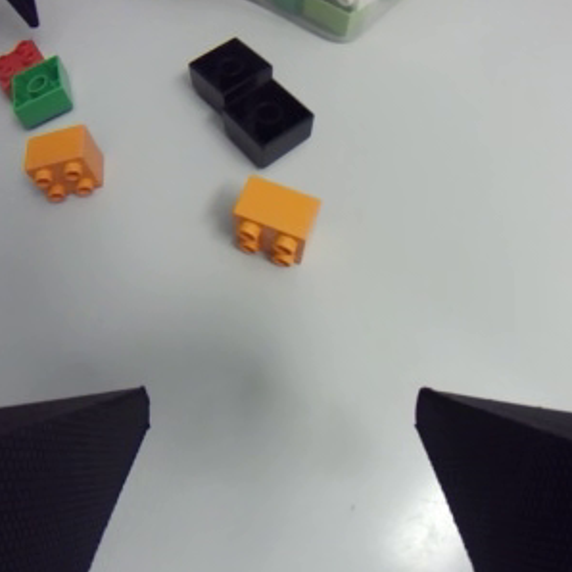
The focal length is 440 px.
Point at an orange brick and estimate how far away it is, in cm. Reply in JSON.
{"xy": [273, 212], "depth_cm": 17.1}
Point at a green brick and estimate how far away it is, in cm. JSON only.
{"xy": [39, 85], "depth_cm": 20.5}
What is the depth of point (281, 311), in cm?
19.3
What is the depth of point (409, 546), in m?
0.17
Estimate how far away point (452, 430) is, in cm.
9.5
